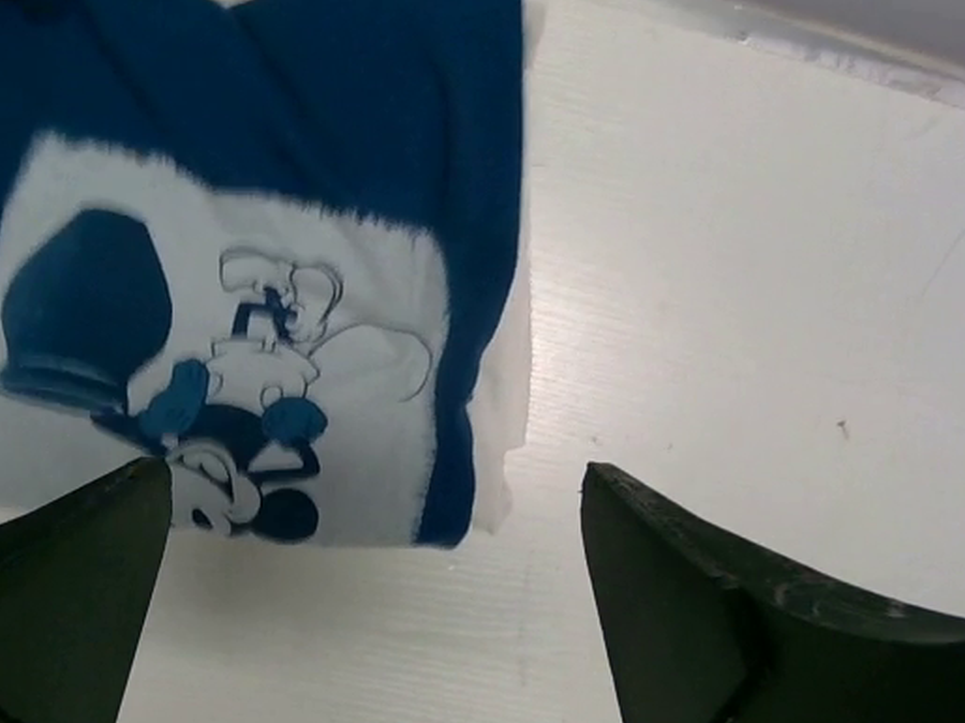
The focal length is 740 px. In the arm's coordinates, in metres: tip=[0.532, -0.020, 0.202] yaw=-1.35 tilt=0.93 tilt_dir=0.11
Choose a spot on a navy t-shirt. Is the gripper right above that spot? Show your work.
Navy t-shirt: pixel (188, 257)
Where the gripper would land: (338, 450)
Gap right in the picture ≈ -0.056 m
Gap up in the picture ≈ 0.072 m
Picture right, in the arm's axes = (cos(yaw), sin(yaw)) = (cos(-1.35), sin(-1.35)) = (0.219, -0.976)
Picture up, in the arm's axes = (-sin(yaw), cos(yaw)) = (0.976, 0.219)
Move = gap right × picture right + gap up × picture up = -0.056 × (0.219, -0.976) + 0.072 × (0.976, 0.219) = (0.058, 0.070) m
Target = tip + move = (0.532, -0.020) + (0.058, 0.070) = (0.590, 0.050) m
Distance to move = √(0.058² + 0.070²) = 0.091 m
Lined up (within 0.02 m)? 0.091 ≥ 0.02, so no
